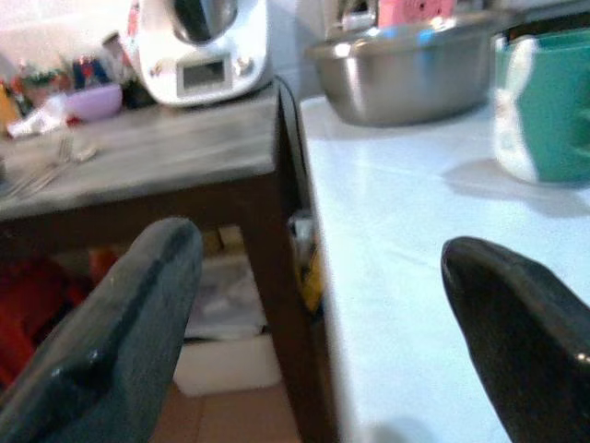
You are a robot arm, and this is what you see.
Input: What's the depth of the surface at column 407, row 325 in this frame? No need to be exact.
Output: 19 centimetres or so.
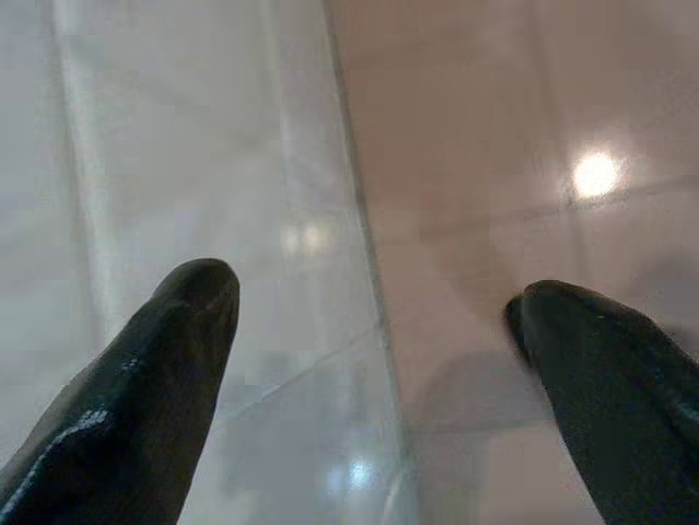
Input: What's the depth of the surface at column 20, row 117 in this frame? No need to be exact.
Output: 19 centimetres or so.
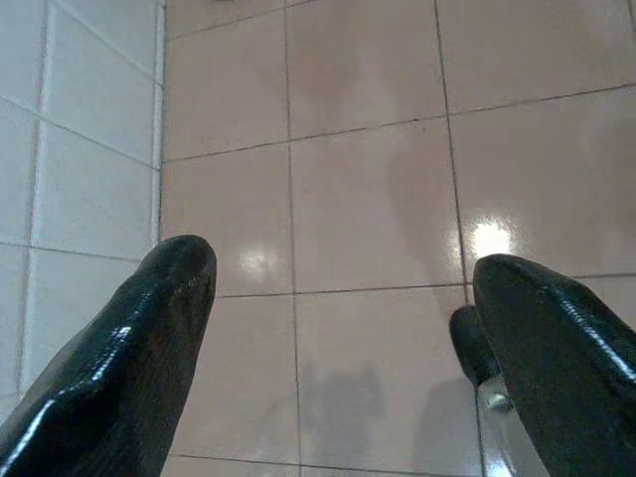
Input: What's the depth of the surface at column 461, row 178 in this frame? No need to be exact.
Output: 68 centimetres or so.
